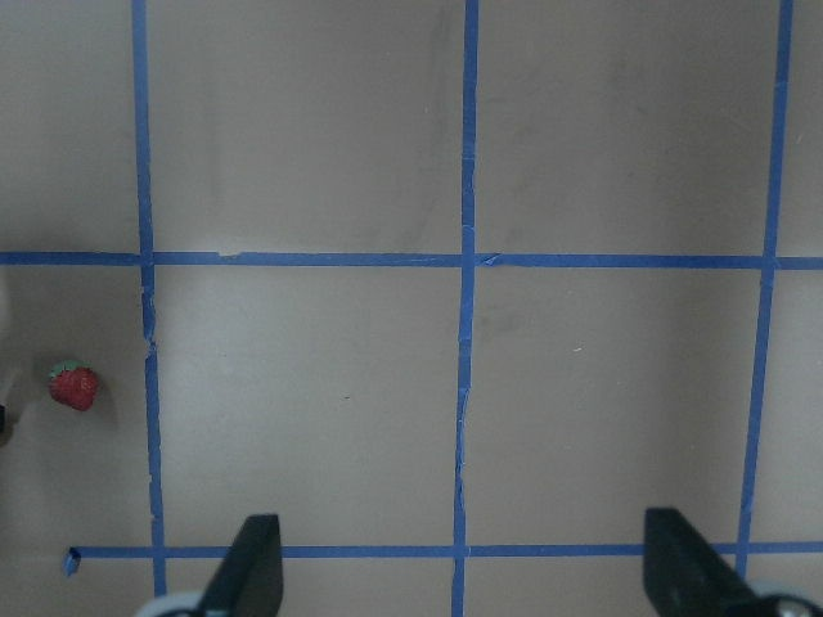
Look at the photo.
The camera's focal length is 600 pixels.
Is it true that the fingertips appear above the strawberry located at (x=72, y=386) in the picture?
no
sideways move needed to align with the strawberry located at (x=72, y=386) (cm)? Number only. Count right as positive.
-26.1
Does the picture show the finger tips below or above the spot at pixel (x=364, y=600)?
above
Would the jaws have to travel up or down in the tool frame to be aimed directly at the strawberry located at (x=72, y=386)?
down
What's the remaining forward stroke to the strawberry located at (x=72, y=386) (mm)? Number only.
266
